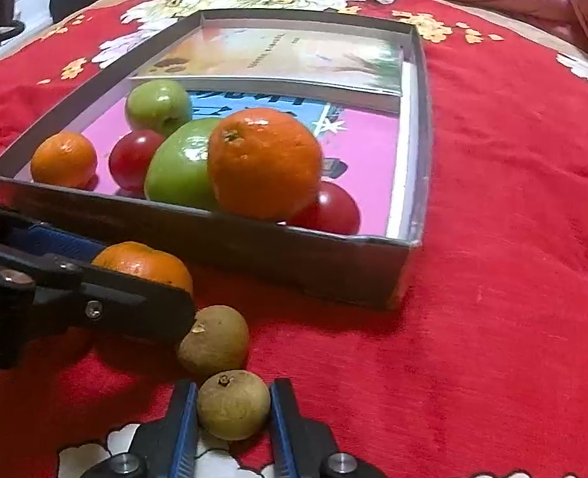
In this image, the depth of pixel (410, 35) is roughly 32.0 cm.
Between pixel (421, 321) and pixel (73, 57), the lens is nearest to pixel (421, 321).
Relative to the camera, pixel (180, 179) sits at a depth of 14.4 cm.
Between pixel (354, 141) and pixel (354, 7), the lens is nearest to pixel (354, 141).
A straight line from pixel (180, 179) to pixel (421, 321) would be 10.7 cm long.
